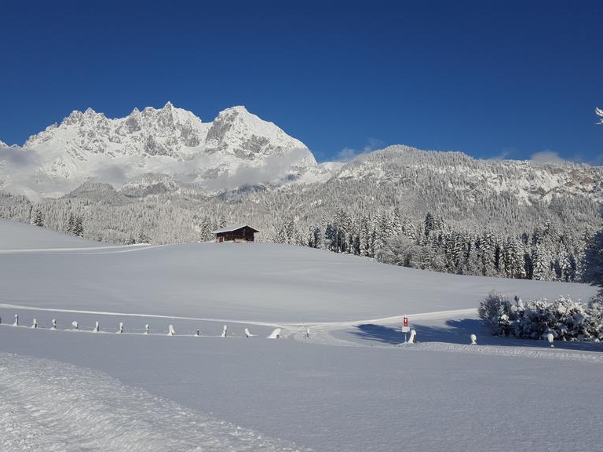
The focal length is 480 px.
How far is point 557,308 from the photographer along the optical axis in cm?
3135

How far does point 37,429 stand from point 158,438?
2.20m

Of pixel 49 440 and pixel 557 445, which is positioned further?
pixel 49 440

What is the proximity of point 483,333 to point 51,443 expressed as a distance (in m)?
33.2

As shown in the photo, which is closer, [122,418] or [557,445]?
[557,445]

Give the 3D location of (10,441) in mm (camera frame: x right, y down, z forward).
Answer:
(-3854, 2860, 6516)

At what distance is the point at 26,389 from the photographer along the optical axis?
29.3 feet

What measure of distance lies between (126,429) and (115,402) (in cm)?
139

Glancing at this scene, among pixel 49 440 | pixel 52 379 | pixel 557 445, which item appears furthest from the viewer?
pixel 52 379

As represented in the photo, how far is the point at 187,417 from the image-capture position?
660 centimetres

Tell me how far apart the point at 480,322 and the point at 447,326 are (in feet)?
14.4

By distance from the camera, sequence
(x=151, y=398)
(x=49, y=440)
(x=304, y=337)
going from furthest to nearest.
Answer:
1. (x=304, y=337)
2. (x=151, y=398)
3. (x=49, y=440)

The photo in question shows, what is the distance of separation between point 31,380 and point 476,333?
31.4 meters

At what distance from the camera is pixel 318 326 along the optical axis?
3557 centimetres

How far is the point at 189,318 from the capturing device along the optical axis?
36548 mm

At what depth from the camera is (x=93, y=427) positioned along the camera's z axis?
6693 mm

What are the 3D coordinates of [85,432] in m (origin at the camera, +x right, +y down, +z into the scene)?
(-2.90, 2.79, 6.58)

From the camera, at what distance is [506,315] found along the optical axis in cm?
3284

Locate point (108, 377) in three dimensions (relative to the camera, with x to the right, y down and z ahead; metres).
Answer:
(-3.76, 2.96, 9.55)

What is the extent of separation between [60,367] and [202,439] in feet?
20.8

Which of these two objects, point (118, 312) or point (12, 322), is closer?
point (12, 322)

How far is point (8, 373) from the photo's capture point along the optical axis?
33.0ft

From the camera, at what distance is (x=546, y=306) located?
1267 inches
